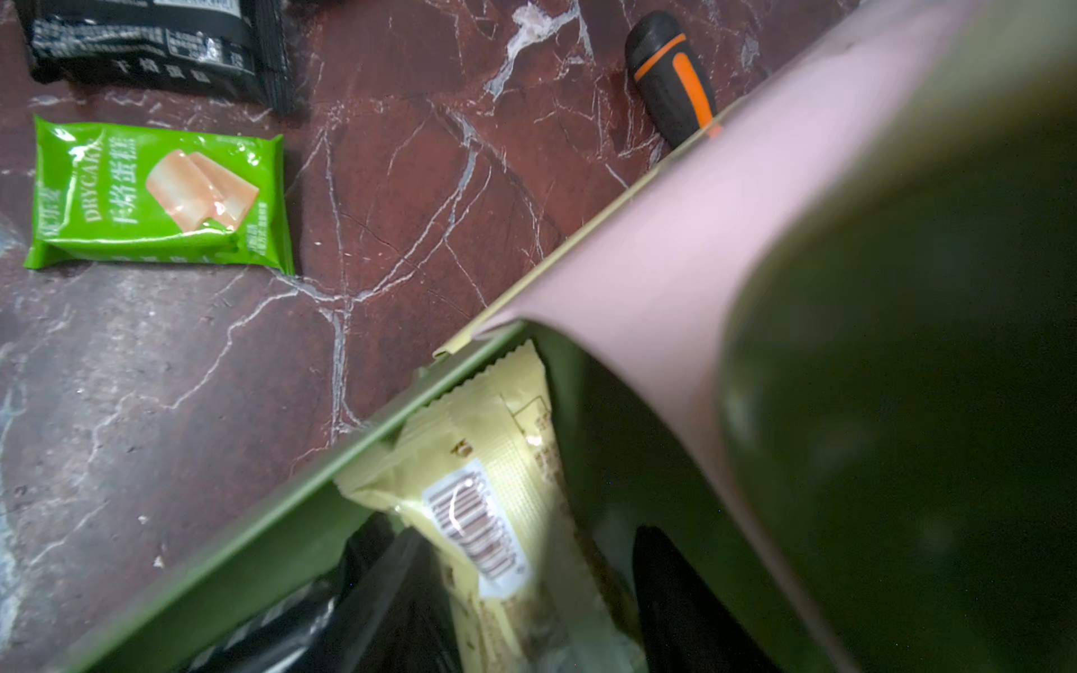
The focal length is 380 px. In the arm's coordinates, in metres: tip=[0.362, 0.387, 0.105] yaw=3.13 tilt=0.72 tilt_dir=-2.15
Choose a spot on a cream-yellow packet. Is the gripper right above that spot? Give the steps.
Cream-yellow packet: pixel (484, 495)
Spot straight below the gripper: (531, 547)
Offset right in the image ≈ -0.015 m
Offset up in the image ≈ 0.016 m
Image right, in the arm's axes = (cos(yaw), sin(yaw)) = (cos(3.13), sin(3.13)) = (-1.000, 0.012)
Image up, in the arm's axes = (-sin(yaw), cos(yaw)) = (-0.012, -1.000)
Move = offset right * image right + offset up * image up = -0.015 * (-1.000, 0.012) + 0.016 * (-0.012, -1.000) = (0.015, -0.016) m
Goal = tip + move = (0.362, 0.387) + (0.015, -0.016) = (0.377, 0.371) m
Length of the move = sqrt(0.015^2 + (-0.016)^2) = 0.022 m
Lined up (within 0.02 m)? 0.022 >= 0.02, so no
